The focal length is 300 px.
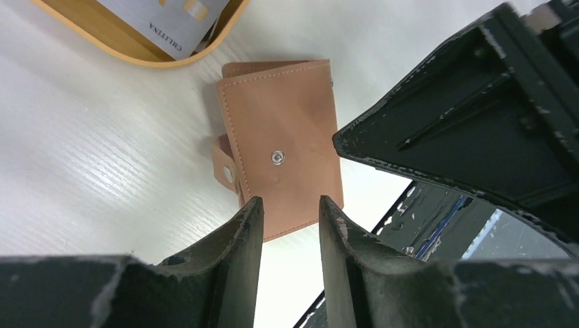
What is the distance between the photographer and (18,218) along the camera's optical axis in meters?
0.156

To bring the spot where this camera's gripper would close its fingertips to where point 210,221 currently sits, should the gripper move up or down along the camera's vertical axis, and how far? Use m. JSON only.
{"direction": "down", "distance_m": 0.020}

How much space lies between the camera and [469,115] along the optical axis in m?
0.112

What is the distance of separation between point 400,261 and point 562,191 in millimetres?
65

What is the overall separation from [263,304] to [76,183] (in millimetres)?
154

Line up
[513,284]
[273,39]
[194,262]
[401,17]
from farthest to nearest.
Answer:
[401,17] > [273,39] > [194,262] > [513,284]

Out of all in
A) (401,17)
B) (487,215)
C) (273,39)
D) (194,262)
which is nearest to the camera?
(194,262)

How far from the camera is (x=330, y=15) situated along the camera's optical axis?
20.3cm

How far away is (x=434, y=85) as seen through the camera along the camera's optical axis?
12.1 cm

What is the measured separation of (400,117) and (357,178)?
0.381 feet

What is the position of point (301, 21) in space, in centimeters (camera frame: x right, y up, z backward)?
(0.5, 9.5, -19.6)

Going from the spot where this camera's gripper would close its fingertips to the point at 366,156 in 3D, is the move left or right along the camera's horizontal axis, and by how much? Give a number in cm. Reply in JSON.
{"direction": "right", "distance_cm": 3.6}

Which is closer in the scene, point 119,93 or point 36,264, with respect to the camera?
point 36,264

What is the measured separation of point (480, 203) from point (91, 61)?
352 millimetres

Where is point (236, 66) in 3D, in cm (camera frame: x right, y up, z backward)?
(-3.6, 6.1, -18.3)

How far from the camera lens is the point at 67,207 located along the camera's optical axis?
16.4 cm

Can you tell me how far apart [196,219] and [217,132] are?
5.9 centimetres

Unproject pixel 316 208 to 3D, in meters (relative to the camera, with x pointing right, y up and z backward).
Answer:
(0.015, -0.030, -0.203)

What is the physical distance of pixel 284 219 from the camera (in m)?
0.193

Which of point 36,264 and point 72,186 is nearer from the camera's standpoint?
point 36,264

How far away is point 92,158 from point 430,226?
28.3 centimetres

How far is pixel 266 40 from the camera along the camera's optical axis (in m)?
0.189

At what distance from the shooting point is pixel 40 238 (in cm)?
16.2

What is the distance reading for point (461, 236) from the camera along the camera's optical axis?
0.306 m

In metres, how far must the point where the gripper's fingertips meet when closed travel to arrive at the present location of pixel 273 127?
0.052

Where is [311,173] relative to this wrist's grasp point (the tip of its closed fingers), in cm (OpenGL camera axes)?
(1.4, 1.3, -4.7)

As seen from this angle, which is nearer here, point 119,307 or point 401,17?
point 119,307
